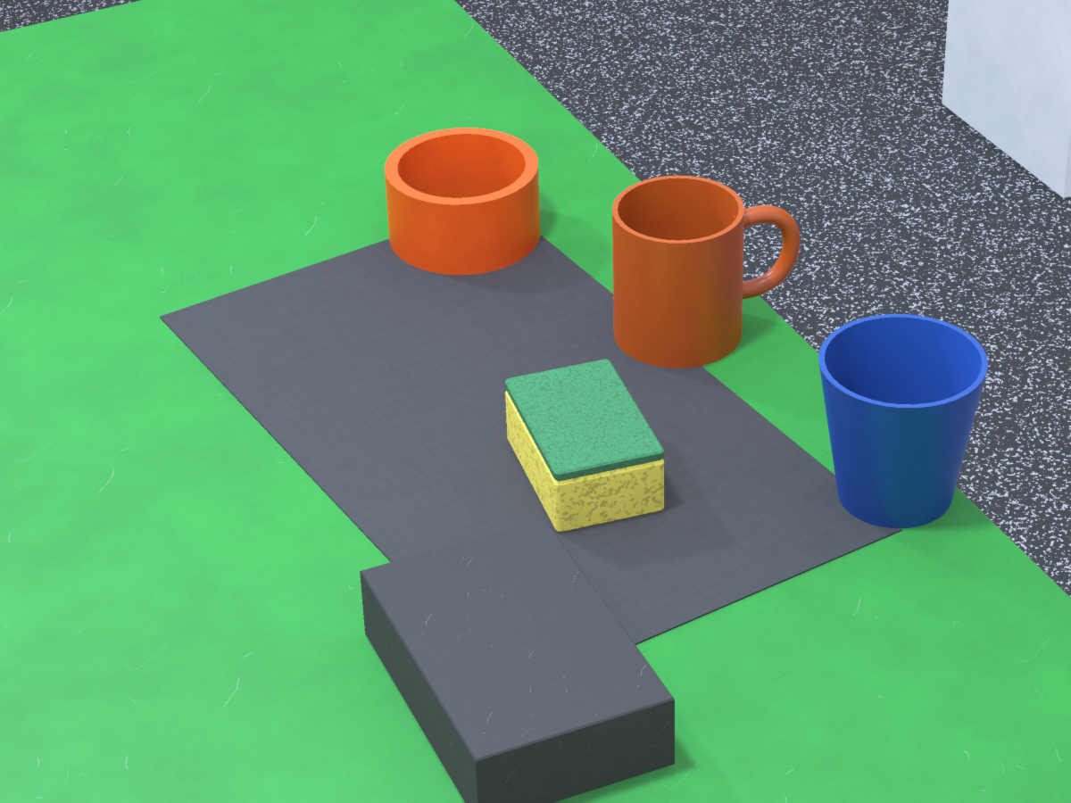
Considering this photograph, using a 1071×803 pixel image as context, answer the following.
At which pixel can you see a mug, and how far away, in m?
[687,279], 1.459 m

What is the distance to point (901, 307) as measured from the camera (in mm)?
2764

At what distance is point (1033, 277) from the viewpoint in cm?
280.5

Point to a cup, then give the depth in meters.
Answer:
(893, 441), 1.326 meters

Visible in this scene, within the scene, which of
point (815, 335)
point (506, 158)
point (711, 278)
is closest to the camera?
point (711, 278)

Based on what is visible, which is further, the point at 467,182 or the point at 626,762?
the point at 467,182

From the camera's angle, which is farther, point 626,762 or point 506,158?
point 506,158

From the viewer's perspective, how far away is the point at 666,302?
146.8cm

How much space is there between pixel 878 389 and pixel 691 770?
0.264 metres

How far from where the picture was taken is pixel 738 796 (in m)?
1.211

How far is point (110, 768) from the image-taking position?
1.238 meters

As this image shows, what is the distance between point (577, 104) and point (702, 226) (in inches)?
64.71

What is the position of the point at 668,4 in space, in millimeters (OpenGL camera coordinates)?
(165, 494, -3345)

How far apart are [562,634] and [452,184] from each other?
0.467m

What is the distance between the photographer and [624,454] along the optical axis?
1360mm

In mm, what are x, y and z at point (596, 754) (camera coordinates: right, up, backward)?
(27, -158, -1203)

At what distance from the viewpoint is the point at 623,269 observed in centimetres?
147.5

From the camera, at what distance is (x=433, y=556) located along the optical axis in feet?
4.245

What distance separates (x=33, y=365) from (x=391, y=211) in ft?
0.754
